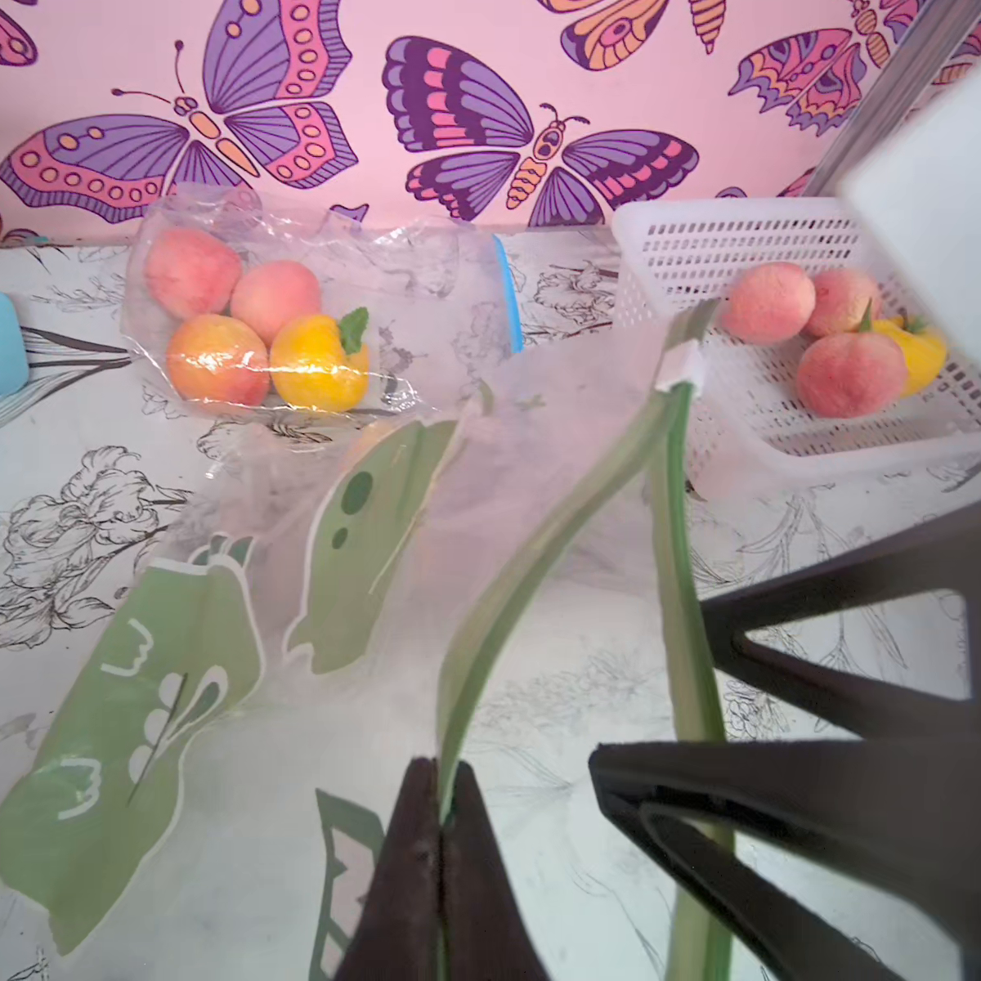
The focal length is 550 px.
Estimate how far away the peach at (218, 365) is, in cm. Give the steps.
Physical span ≈ 5.5 cm
Edge pixels: (215, 400), (223, 317)
Span in pixels = √((223 − 215)² + (400 − 317)²) = 83 px
Depth = focal length × physical span / span in pixels = 550 × 5.5 / 83 = 36.4 cm
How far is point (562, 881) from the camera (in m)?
0.303
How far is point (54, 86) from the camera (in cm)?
43.1
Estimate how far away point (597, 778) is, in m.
0.118
